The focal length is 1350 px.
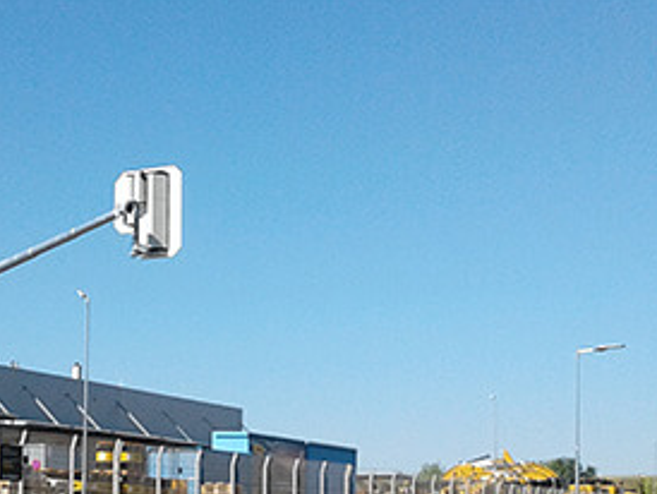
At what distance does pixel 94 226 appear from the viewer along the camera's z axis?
20376 millimetres

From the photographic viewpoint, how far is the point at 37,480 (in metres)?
36.9

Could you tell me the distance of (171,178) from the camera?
1960cm

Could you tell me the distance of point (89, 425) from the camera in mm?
73342

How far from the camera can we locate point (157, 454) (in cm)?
4146

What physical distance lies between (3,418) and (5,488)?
3219 centimetres

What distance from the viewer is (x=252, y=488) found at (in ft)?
144

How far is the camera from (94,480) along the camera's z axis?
38458 mm

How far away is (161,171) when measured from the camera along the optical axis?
19651mm

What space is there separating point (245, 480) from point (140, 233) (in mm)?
25378

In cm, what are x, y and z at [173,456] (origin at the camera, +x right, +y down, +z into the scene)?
(-475, 647, 4168)

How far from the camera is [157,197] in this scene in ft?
64.2

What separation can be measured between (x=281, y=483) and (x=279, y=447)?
19323 millimetres

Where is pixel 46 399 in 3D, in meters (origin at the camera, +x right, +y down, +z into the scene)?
(-15.73, 8.56, 76.40)

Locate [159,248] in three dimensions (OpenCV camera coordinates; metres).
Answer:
(-2.39, 0.03, 19.45)
